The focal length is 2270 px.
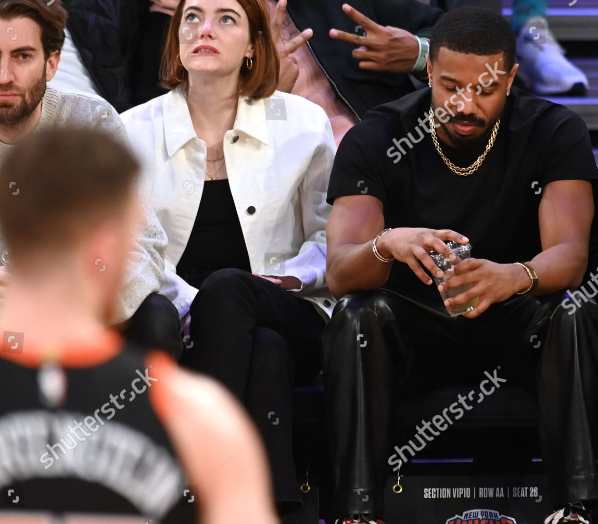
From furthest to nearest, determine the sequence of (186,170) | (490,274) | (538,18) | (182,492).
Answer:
(538,18) → (186,170) → (490,274) → (182,492)

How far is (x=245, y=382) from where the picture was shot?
514 centimetres

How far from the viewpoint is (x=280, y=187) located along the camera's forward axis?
20.3 feet

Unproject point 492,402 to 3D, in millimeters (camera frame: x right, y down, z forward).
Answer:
(461, 334, 5427)

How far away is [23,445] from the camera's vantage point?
2329 mm

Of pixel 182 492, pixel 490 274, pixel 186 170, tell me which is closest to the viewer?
pixel 182 492

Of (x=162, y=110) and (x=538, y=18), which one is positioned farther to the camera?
(x=538, y=18)

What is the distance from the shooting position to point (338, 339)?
516cm

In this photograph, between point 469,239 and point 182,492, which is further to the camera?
point 469,239

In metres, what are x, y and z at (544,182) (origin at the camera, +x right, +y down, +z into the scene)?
(0.61, -0.20, 5.68)

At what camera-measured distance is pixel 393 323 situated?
5206 millimetres

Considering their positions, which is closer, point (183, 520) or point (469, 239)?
point (183, 520)

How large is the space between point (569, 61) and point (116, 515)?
6.93 meters

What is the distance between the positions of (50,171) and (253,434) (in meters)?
0.34

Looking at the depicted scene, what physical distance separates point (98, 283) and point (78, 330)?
0.05m

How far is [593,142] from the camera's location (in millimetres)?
8505

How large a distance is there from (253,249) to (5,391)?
3768 mm

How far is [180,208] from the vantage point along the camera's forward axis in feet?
20.0

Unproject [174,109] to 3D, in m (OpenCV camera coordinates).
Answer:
(-0.35, -0.42, 6.34)

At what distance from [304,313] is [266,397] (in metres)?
0.70

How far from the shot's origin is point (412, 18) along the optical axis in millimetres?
7274

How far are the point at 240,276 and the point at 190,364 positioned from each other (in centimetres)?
24

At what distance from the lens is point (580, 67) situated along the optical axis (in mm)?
9060
